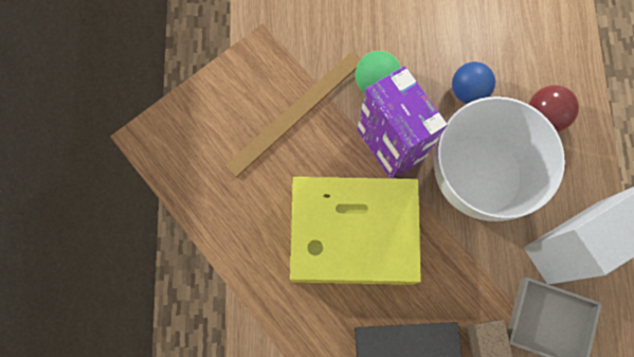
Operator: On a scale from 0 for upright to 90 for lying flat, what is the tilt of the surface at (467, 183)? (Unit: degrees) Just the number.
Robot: 90
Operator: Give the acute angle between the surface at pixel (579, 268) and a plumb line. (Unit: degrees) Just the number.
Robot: 0
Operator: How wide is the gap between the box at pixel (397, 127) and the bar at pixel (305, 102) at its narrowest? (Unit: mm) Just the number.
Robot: 69
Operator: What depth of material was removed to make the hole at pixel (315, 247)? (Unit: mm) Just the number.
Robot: 14
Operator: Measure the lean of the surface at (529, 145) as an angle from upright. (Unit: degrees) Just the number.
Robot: 17
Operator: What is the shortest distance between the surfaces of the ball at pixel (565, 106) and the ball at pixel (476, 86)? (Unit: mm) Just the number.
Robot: 53
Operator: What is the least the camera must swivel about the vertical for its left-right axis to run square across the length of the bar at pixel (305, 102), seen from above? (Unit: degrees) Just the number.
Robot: 46
